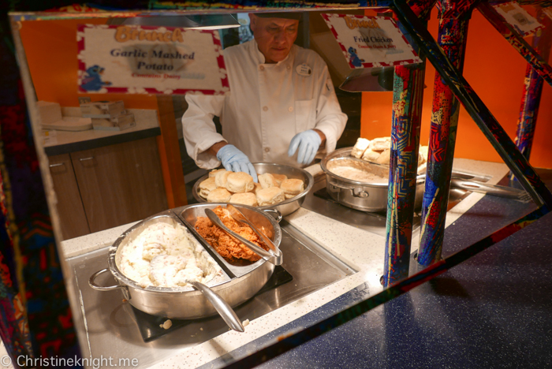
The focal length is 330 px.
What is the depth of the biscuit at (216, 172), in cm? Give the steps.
Endpoints: (208, 177), (225, 168)
Actual size ≈ 3.5 cm
Apparent size = √((225 − 208)² + (177 − 168)²) = 19 px
Depth = focal length × actual size ÷ apparent size = 330 × 3.5 ÷ 19 = 60.8 cm
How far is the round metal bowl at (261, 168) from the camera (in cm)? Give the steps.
Endpoints: (193, 188), (310, 190)
Actual size ≈ 34.1 cm
Apparent size = √((310 − 193)² + (190 − 188)²) = 117 px
Depth = focal length × actual size ÷ apparent size = 330 × 34.1 ÷ 117 = 96.2 cm
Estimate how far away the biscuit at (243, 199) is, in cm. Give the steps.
Endpoints: (230, 196), (257, 200)
Actual size ≈ 6.9 cm
Apparent size = √((257 − 230)² + (200 − 196)²) = 27 px
Depth = focal length × actual size ÷ apparent size = 330 × 6.9 ÷ 27 = 84.3 cm
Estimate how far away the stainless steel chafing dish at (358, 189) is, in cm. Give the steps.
Endpoints: (321, 167), (389, 167)
Actual size ≈ 24.3 cm
Apparent size = 389 − 321 = 68 px
Depth = focal length × actual size ÷ apparent size = 330 × 24.3 ÷ 68 = 117.9 cm
